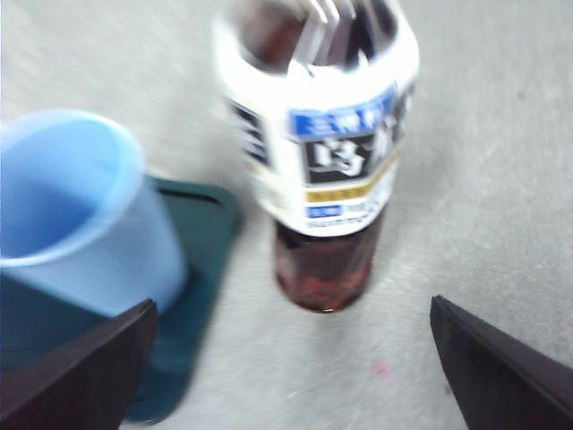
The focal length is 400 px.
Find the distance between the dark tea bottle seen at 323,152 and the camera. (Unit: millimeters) approximately 125 millimeters
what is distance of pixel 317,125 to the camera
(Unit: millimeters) approximately 115 millimeters
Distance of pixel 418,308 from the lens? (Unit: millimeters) approximately 251 millimeters
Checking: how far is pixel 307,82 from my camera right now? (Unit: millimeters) approximately 107 millimeters
